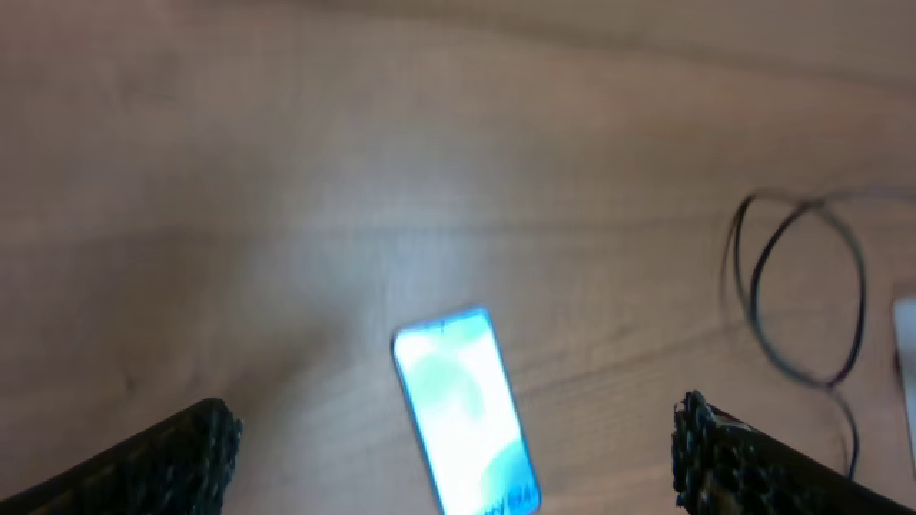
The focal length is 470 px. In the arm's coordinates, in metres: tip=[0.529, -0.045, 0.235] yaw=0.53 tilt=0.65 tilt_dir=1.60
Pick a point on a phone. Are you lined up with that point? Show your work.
Phone: at (444, 349)
Where the gripper would land if lowered vertically: (337, 339)
Gap right in the image ≈ 0.073 m
Gap up in the image ≈ -0.007 m
Image right, in the arm's axes = (cos(yaw), sin(yaw)) = (cos(0.53), sin(0.53)) = (0.863, 0.506)
Image up, in the arm's axes = (-sin(yaw), cos(yaw)) = (-0.506, 0.863)
Move = gap right · image right + gap up · image up = 0.073 · (0.863, 0.506) + (-0.007) · (-0.506, 0.863) = (0.067, 0.031) m
Goal = tip + move = (0.529, -0.045) + (0.067, 0.031) = (0.596, -0.014) m
Length of the move = √(0.067² + 0.031²) = 0.074 m
Lined up (within 0.02 m)? 0.074 ≥ 0.02, so no
